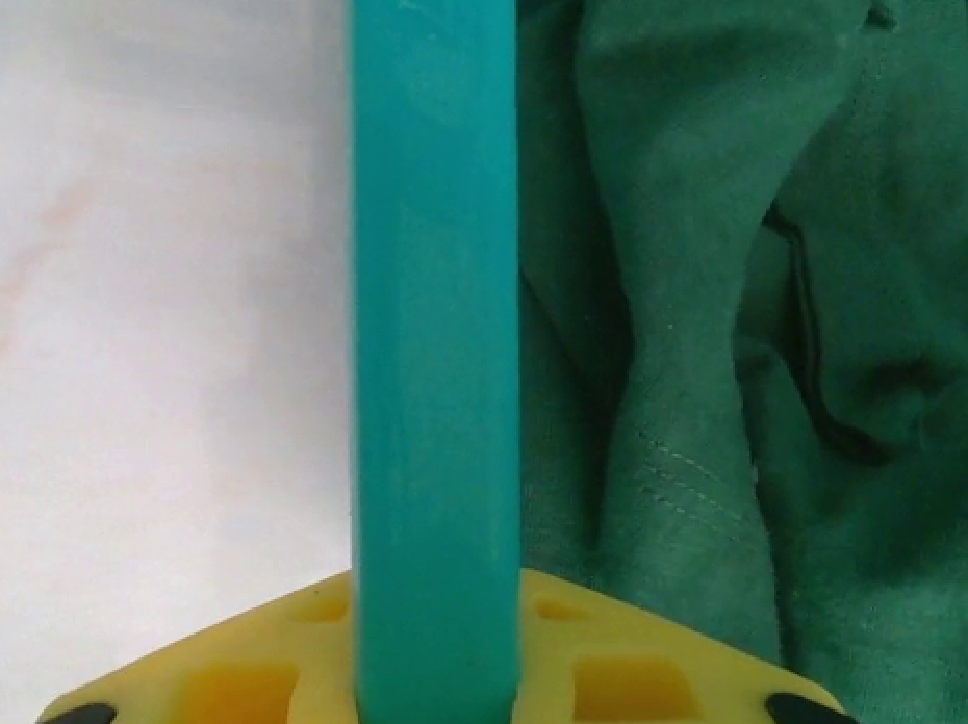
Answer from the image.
(1) Where is the green cloth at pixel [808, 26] relative to my fingertips, in my own frame?
Solution: 7.3 cm right, 5.2 cm up, 10.1 cm forward
